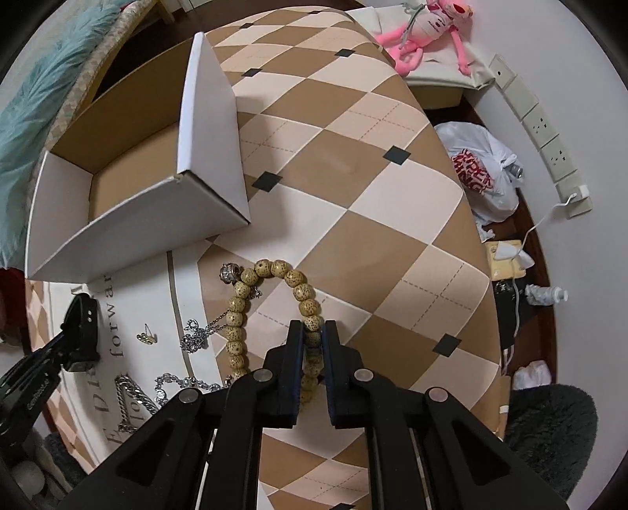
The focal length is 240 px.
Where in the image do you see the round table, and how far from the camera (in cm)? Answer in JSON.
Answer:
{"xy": [353, 165], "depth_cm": 13.8}

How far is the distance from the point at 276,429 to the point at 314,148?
179mm

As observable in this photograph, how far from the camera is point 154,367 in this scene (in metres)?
0.14

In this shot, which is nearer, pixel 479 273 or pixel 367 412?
pixel 367 412

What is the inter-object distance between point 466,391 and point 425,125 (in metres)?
0.18

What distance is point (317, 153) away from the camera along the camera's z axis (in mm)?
141

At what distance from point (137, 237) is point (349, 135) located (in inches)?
5.62

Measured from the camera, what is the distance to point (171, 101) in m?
0.13

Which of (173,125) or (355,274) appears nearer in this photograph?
(355,274)

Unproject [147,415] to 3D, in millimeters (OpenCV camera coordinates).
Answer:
(-132, 120, 133)

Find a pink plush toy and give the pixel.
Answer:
[427, 23]

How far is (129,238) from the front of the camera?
10.4cm

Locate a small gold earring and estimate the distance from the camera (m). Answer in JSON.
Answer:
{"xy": [146, 337], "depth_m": 0.139}

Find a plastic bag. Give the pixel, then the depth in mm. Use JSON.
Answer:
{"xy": [478, 172], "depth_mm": 392}

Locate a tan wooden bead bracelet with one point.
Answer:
[239, 309]

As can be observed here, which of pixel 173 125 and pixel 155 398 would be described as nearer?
pixel 155 398

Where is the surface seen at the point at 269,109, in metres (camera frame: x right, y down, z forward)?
(-0.032, -0.116, 0.149)

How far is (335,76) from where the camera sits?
0.15 m

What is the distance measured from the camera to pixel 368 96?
14.3cm

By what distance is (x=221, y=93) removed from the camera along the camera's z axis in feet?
0.38

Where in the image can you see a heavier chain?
(122, 397)

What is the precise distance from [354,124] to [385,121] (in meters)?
0.02

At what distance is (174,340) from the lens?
0.449 feet
